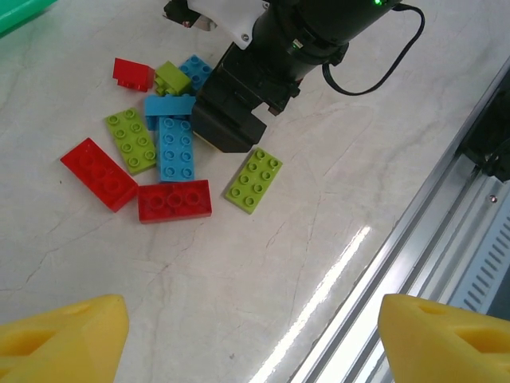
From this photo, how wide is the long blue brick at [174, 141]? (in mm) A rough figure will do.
33 mm, roughly.
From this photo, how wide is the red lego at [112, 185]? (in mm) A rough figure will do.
31 mm, roughly.
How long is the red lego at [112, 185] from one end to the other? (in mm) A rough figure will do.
Around 66 mm long.
